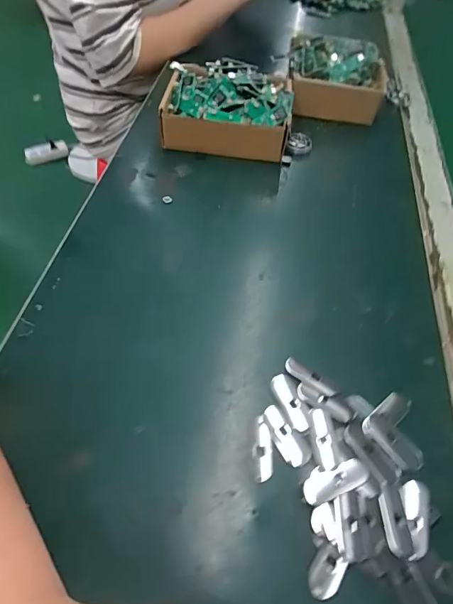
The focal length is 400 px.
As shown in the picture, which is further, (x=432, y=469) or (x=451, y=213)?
(x=451, y=213)

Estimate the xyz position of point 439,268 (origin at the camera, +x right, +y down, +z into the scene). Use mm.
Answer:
(233, -36, 433)

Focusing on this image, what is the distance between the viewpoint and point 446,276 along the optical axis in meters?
0.427

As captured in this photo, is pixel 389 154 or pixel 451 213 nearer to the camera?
pixel 451 213

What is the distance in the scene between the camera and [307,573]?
26.4 cm

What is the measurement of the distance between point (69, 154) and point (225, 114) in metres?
1.274

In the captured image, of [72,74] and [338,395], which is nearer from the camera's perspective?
[338,395]

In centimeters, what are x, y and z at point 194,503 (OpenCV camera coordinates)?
(-2.4, 15.0, 29.5)

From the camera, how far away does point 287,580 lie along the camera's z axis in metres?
0.264

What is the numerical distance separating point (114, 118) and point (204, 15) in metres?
0.262

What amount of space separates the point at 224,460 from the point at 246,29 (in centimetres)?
80.3

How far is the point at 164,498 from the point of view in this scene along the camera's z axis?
0.297 metres

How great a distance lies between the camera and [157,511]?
292 millimetres

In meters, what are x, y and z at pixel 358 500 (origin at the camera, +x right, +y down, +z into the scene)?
(0.097, 0.145, 0.290)

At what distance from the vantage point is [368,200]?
48.3 centimetres

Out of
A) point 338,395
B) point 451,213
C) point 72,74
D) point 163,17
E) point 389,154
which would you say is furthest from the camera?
point 72,74

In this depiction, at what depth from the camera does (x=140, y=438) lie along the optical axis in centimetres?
31.5

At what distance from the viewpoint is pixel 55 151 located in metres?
1.556

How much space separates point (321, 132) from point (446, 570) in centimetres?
52.9

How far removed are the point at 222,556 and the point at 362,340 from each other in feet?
0.709

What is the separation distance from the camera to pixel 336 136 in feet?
1.899

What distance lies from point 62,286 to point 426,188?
1.496 feet

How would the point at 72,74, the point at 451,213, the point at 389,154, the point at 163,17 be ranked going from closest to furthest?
the point at 451,213
the point at 389,154
the point at 163,17
the point at 72,74
